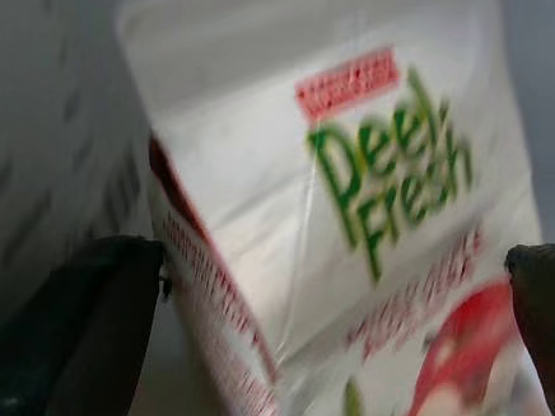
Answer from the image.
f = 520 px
Query: Tell me how far it is between point (316, 93) and point (157, 256). Answer in cm.
Result: about 4.1 centimeters
Query: Quick check: how far is the white carton at (334, 248) from point (180, 192)? Answer in cm.
Result: about 2.5 centimeters
Query: What depth would a depth sensor at the camera report for the white carton at (334, 248)? Answer in cm.
Result: about 8.0 centimeters
Query: Report the depth value at point (316, 93). Answer in cm.
Result: about 7.7 centimeters
